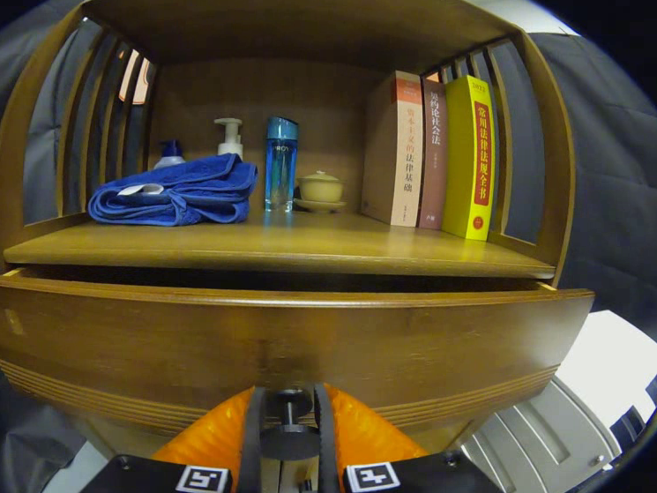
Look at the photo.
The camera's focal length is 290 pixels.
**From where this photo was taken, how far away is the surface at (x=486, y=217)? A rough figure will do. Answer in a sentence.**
From where the picture was taken, the surface at (x=486, y=217) is about 14 in away.

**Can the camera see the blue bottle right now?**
yes

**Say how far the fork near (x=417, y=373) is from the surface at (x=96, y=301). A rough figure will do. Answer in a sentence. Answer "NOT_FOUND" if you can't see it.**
NOT_FOUND

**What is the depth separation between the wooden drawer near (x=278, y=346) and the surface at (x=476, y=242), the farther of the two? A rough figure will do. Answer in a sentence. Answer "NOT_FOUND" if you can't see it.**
In this image, the surface at (x=476, y=242) is behind the wooden drawer near (x=278, y=346) by roughly 8 in.

